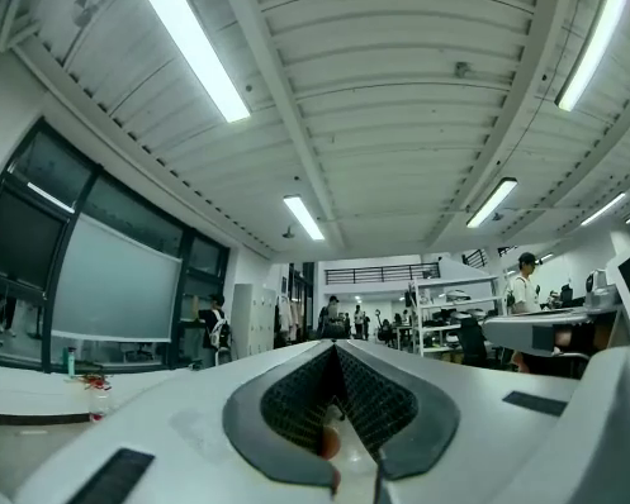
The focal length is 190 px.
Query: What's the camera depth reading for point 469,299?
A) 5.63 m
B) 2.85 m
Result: B) 2.85 m
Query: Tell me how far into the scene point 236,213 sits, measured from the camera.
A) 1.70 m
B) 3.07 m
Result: B) 3.07 m
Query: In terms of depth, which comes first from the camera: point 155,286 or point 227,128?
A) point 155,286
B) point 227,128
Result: B) point 227,128
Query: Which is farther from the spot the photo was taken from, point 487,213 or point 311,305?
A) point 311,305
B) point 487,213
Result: A) point 311,305
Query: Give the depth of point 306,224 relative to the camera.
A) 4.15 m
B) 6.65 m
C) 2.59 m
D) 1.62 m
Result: C) 2.59 m
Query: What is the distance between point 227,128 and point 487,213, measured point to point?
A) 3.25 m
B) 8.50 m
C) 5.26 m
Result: A) 3.25 m
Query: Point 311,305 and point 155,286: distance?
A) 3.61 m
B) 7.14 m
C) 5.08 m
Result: C) 5.08 m
